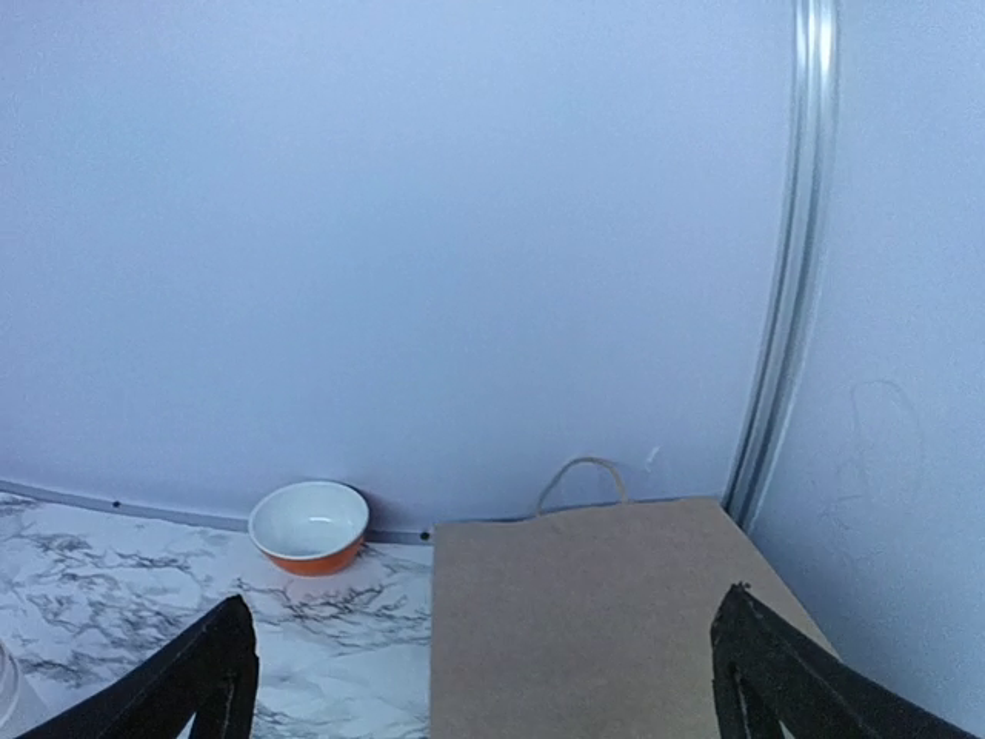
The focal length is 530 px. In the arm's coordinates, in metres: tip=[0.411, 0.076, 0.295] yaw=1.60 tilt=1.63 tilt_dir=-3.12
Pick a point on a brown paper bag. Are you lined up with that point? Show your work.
Brown paper bag: at (573, 615)
Going straight down, the gripper lands: below the picture
Error right in the picture ≈ 0.060 m
Error up in the picture ≈ 0.159 m
Picture right, in the arm's axes = (cos(yaw), sin(yaw)) = (cos(1.60), sin(1.60)) = (-0.029, 1.000)
Picture up, in the arm's axes = (-sin(yaw), cos(yaw)) = (-1.000, -0.029)
Move = error right × picture right + error up × picture up = 0.060 × (-0.029, 1.000) + 0.159 × (-1.000, -0.029) = (-0.161, 0.055) m
Target = tip + move = (0.411, 0.076) + (-0.161, 0.055) = (0.250, 0.131) m
Distance to move = √((-0.161)² + 0.055²) = 0.170 m
Lined up (within 0.02 m)? 0.170 ≥ 0.02, so no
